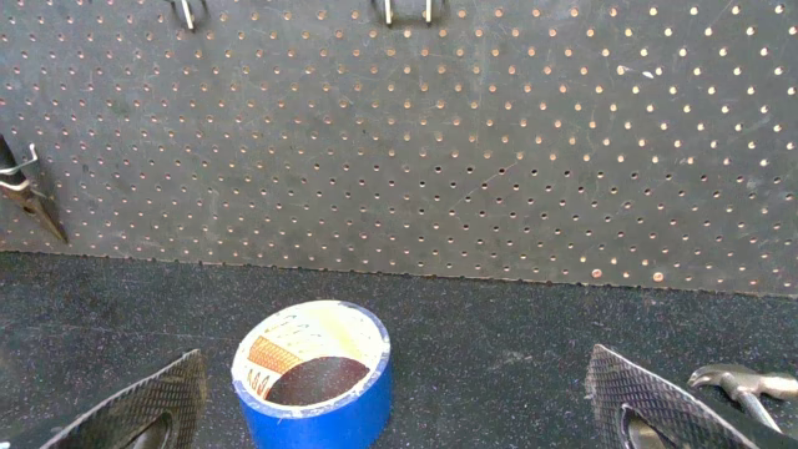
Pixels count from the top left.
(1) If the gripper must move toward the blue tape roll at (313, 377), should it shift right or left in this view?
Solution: left
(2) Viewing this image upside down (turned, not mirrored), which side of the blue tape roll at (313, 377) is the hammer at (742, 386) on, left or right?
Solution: left
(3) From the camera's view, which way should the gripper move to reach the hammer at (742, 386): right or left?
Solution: right
